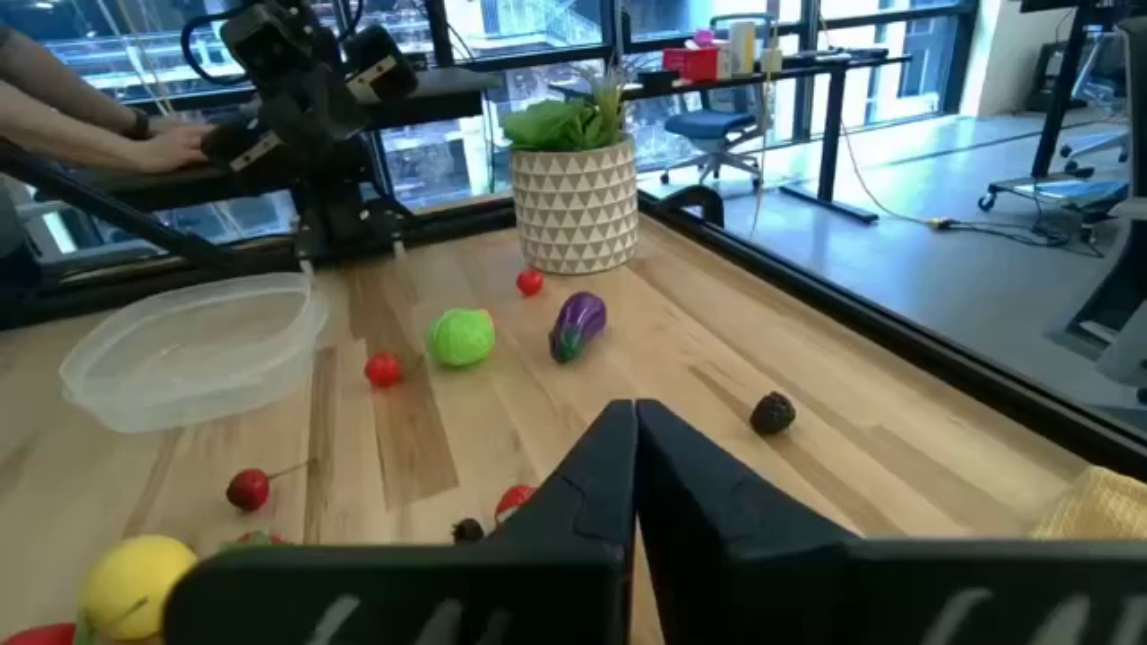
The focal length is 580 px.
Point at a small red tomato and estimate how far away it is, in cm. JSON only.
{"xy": [531, 278], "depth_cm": 56.8}
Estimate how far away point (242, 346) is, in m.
0.52
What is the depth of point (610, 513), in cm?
6.4
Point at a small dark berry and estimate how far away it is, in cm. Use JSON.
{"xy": [775, 412], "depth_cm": 35.5}
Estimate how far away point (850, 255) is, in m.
2.34
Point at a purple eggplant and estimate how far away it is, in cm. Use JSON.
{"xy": [579, 325], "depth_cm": 45.8}
